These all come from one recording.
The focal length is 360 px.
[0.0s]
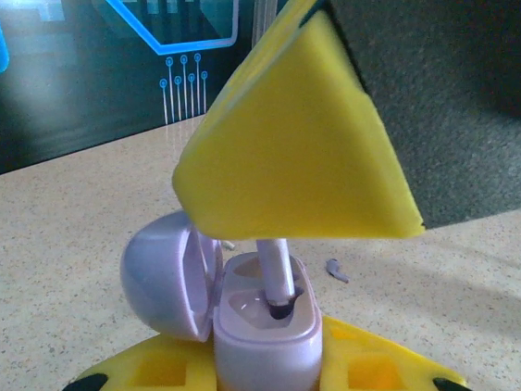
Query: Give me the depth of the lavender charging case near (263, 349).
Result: 0.056 metres
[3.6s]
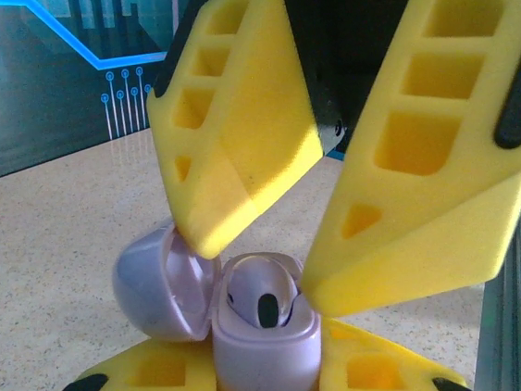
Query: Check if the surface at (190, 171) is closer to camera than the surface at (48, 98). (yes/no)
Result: Yes
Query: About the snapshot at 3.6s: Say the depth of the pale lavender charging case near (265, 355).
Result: 0.056 metres
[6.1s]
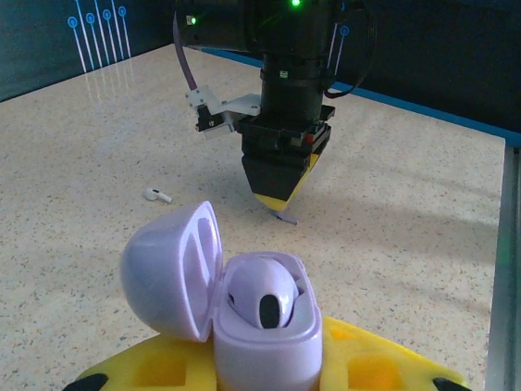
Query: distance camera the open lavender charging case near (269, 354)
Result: 0.056 metres
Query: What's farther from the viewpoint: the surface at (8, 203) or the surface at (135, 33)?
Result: The surface at (135, 33)
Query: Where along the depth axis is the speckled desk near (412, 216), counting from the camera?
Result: 0.414 metres
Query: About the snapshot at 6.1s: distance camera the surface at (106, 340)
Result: 0.274 metres
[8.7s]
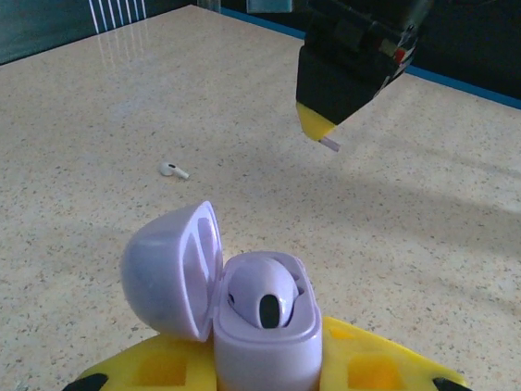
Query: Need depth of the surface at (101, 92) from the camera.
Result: 0.485 metres
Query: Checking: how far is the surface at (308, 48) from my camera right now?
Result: 0.239 metres
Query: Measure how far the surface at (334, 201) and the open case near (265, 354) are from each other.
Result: 0.319 metres
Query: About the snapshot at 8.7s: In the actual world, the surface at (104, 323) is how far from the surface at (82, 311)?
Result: 0.020 metres
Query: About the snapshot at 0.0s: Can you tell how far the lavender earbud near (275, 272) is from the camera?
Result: 0.069 metres
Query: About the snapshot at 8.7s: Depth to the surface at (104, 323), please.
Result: 0.255 metres
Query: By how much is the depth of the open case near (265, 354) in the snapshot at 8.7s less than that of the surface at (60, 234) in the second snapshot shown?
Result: 0.415 metres
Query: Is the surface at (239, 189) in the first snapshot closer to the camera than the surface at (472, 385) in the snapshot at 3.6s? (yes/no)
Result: Yes
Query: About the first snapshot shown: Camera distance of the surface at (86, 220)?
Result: 0.472 metres
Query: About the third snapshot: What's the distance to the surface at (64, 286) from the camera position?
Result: 0.309 metres
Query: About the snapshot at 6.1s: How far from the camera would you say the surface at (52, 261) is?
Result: 0.329 metres
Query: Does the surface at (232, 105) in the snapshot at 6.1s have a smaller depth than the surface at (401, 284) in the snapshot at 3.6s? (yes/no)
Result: No
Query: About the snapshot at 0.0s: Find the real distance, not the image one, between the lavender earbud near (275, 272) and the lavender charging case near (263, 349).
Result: 0.016 metres
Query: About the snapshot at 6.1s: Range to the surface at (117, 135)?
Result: 0.508 metres
